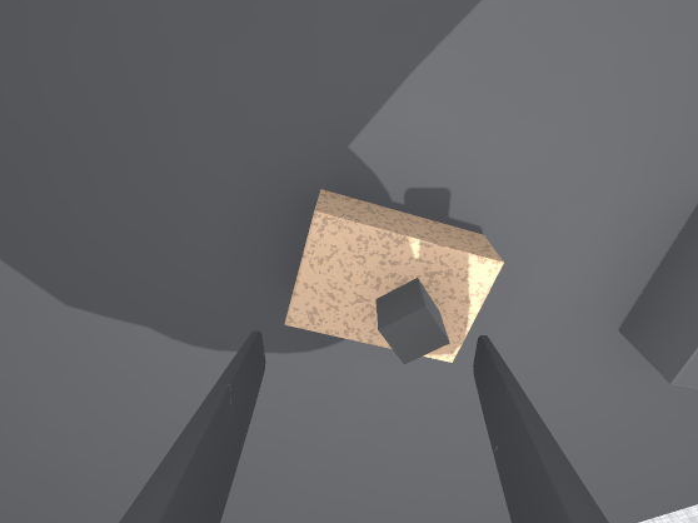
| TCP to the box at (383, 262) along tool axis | 0.015 meters |
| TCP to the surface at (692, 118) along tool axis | 0.047 meters |
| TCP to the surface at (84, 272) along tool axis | 0.037 meters |
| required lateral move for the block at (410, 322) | right |
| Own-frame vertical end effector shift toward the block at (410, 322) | up |
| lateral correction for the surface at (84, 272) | left |
